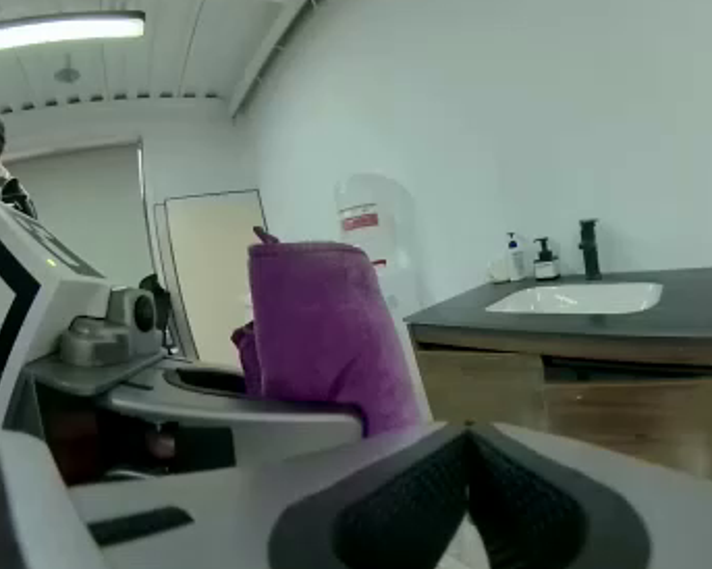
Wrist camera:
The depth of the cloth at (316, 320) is 12 cm.
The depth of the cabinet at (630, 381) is 40 cm.
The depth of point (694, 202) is 50 cm.
